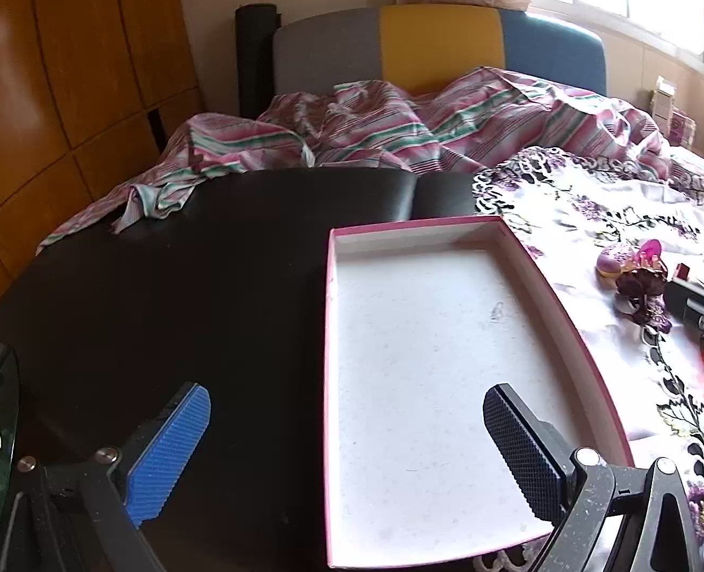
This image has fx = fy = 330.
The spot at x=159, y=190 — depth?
Depth: 53.7 centimetres.
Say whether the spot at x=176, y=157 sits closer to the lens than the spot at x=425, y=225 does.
No.
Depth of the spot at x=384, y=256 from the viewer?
Roughly 34.2 centimetres.
